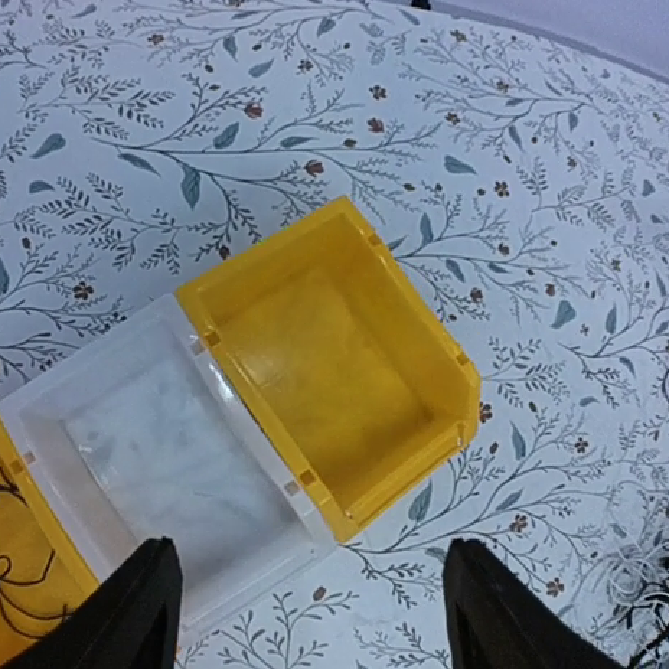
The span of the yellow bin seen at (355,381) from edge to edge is 11.7cm.
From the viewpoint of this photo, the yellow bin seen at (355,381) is 34.3cm away.
